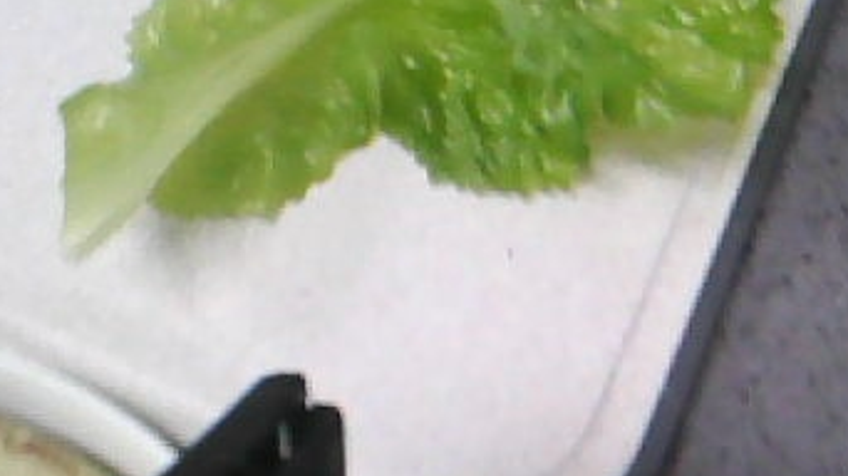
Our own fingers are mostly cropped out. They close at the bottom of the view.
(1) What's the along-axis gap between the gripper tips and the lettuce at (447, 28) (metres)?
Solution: 0.161 metres.
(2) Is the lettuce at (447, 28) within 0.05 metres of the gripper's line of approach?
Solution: Yes.
